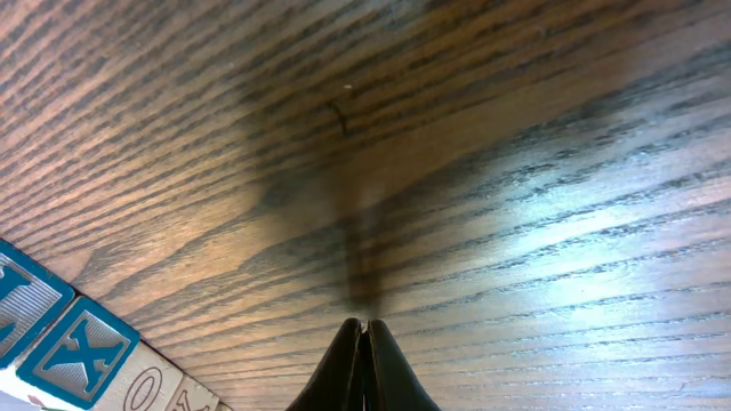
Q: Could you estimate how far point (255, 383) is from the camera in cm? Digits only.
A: 15.8
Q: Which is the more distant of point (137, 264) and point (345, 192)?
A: point (137, 264)
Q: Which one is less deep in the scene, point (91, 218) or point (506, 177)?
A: point (506, 177)
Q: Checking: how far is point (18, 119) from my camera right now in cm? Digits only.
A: 7.8
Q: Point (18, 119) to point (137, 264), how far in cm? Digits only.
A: 4.8
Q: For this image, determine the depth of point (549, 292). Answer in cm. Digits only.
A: 7.9
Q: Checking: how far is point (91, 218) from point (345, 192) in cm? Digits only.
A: 7.4
